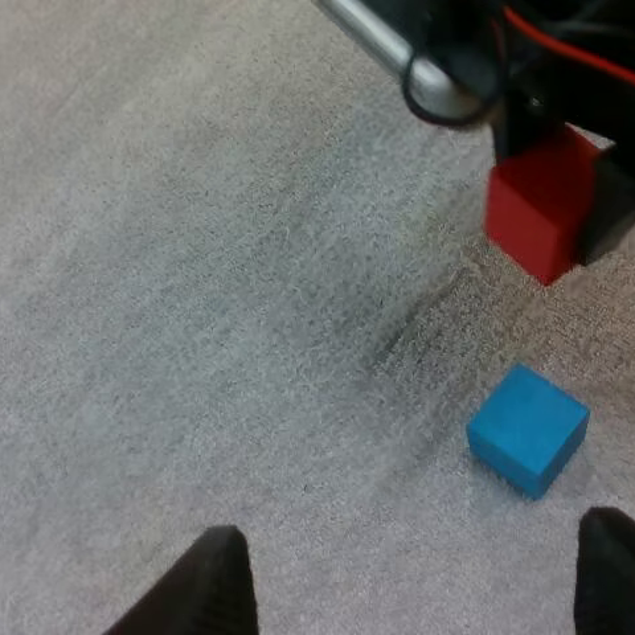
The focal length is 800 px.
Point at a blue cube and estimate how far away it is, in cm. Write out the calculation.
Pixel: (528, 429)
Edge pixels: (485, 399), (568, 461)
Size in pixels = sqrt((568 - 485)^2 + (461 - 399)^2) = 104 px
True size ≈ 4.8 cm
Distance = focal length * true size / size in pixels = 800 * 4.8 / 104 = 36.9 cm
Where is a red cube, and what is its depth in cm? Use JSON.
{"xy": [540, 204], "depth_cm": 30.4}
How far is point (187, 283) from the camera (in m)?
0.48
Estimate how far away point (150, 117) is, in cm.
54.9
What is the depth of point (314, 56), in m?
0.55
